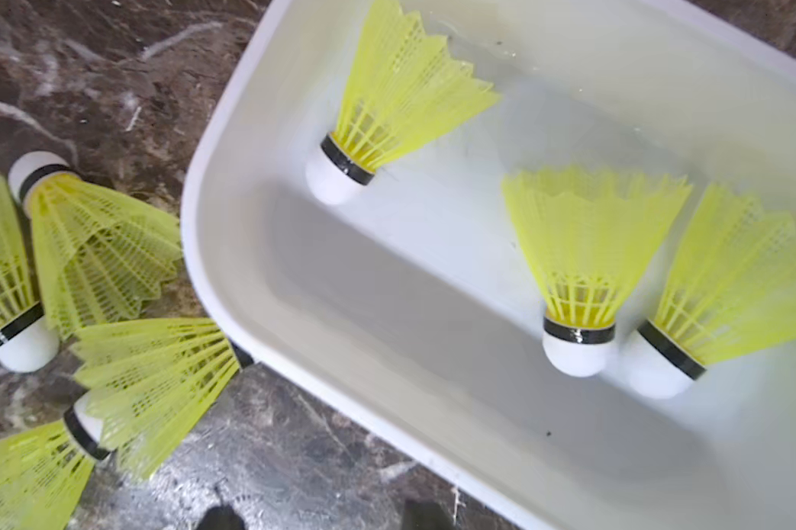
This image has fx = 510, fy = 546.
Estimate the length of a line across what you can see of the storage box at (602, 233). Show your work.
Real span ≈ 16.2 cm
Edges: (465, 490), (718, 19)
Span in pixels = √((718 - 465)² + (490 - 19)²) = 535 px
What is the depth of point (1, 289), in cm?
22.3
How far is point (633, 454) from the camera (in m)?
0.22
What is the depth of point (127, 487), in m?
0.24
